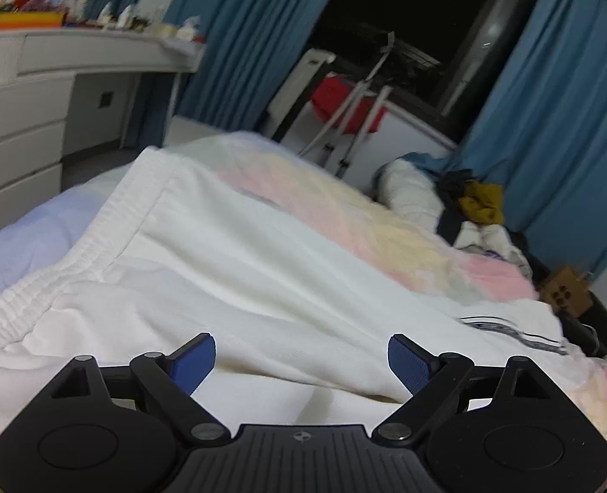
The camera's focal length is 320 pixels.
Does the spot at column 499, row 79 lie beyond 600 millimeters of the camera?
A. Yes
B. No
A.
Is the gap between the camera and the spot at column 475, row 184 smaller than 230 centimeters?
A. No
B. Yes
B.
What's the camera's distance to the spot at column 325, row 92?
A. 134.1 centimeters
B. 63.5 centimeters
A.
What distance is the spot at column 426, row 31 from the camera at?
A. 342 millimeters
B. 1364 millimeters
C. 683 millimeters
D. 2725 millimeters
B.
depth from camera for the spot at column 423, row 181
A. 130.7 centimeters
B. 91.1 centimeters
A.
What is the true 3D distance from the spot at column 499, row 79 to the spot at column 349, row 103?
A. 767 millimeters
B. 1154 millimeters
A.
